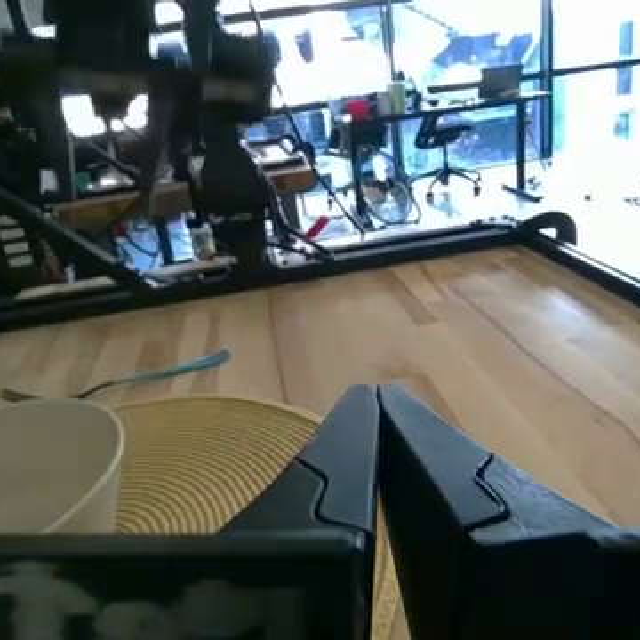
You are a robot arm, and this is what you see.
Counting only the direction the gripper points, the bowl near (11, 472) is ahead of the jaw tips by 0.211m.
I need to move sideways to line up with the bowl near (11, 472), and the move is 0.215m to the left.
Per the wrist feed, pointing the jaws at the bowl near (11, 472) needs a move down.
